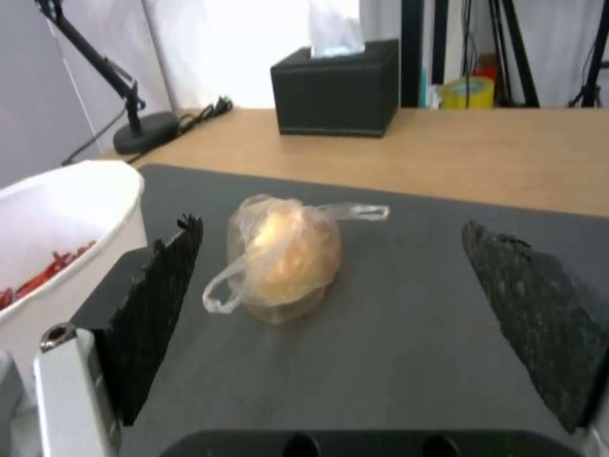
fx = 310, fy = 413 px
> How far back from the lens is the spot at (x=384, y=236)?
Roughly 34.4 centimeters.
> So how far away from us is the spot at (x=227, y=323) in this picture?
30.0 centimeters.
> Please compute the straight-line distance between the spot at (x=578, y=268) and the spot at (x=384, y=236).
Close to 17.0 centimeters.
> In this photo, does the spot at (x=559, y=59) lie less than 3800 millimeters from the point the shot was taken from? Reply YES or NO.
YES
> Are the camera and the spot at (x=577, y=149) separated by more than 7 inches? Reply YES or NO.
YES
